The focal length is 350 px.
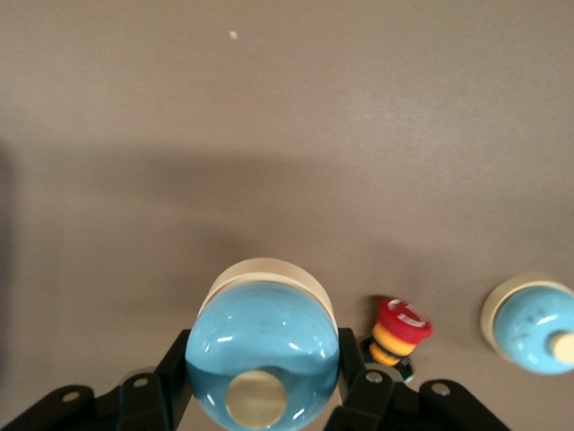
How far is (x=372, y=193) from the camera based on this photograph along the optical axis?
23.8cm

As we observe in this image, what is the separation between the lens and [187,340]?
0.132m

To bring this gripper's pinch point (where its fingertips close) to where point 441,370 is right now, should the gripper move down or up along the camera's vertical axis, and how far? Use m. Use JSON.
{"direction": "down", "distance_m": 0.056}

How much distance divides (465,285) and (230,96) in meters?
0.211

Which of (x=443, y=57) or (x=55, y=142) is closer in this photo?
(x=443, y=57)

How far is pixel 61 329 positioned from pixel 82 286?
0.140 feet

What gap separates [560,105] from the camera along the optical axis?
222 millimetres

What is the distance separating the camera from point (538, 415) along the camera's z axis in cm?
26.3

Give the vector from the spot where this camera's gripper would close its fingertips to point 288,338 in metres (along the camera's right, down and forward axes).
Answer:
(0.011, -0.020, -0.049)

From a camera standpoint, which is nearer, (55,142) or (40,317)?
(55,142)

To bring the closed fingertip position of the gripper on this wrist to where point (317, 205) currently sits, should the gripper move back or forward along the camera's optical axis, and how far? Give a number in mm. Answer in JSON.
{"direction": "forward", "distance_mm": 78}

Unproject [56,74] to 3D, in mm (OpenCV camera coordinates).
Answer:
(-159, -97, 234)

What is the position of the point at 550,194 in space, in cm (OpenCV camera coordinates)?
(17.7, -1.5, 23.2)

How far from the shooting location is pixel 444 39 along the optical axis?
21.8 cm

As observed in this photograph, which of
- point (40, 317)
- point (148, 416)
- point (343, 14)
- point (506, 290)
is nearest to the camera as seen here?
point (148, 416)

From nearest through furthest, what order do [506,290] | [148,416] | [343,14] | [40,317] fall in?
1. [148,416]
2. [343,14]
3. [506,290]
4. [40,317]

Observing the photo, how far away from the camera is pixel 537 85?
0.220 meters

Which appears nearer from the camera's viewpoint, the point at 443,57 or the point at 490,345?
the point at 443,57

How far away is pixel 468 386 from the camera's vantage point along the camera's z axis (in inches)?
10.30

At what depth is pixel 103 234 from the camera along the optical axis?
0.254 meters

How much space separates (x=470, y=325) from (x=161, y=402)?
0.754 feet

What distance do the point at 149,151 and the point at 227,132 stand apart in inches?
2.23

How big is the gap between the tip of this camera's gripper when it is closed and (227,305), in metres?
0.051

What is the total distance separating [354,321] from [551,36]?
22.6 cm

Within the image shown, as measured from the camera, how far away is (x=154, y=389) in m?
0.108

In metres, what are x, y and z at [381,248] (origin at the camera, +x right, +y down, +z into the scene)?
(0.065, 0.022, 0.245)

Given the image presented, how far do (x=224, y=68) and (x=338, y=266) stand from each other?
15.5 cm
